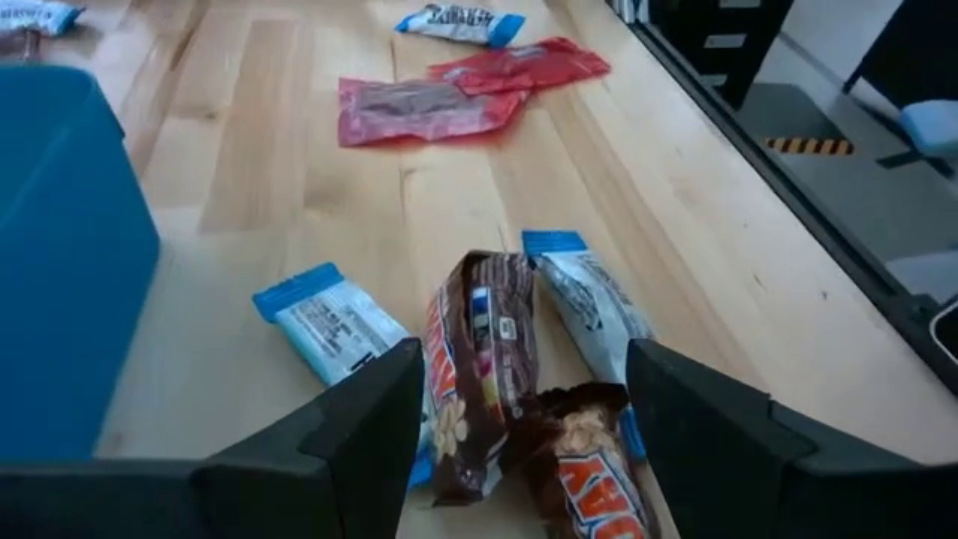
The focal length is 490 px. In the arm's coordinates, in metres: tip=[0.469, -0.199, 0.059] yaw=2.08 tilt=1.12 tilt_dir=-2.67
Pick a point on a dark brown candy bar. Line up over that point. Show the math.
Dark brown candy bar: pixel (481, 342)
Spot straight below the gripper: (518, 396)
Offset right in the picture ≈ -0.009 m
Offset up in the picture ≈ 0.019 m
Picture right, in the arm's axes = (cos(yaw), sin(yaw)) = (cos(2.08), sin(2.08)) = (-0.487, 0.873)
Picture up, in the arm's axes = (-sin(yaw), cos(yaw)) = (-0.873, -0.487)
Move = offset right × picture right + offset up × picture up = -0.009 × (-0.487, 0.873) + 0.019 × (-0.873, -0.487) = (-0.012, -0.017) m
New position = tip + move = (0.469, -0.199) + (-0.012, -0.017) = (0.457, -0.216) m
Distance to move = √((-0.012)² + (-0.017)²) = 0.021 m
Lined up before the move (within 0.02 m)? 0.021 ≥ 0.02, so no
